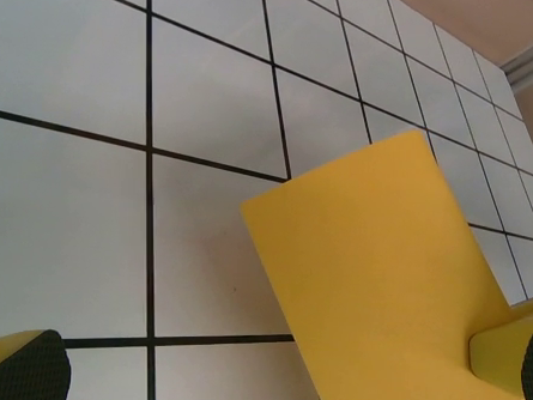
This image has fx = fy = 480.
Question: Advance the TCP 50 mm along its approach direction: would it remain short of the sheet at (387, 274)? True or false?
Answer: true

Question: Where's the sheet at (387, 274) relative to the claw, left or right?
Answer: right

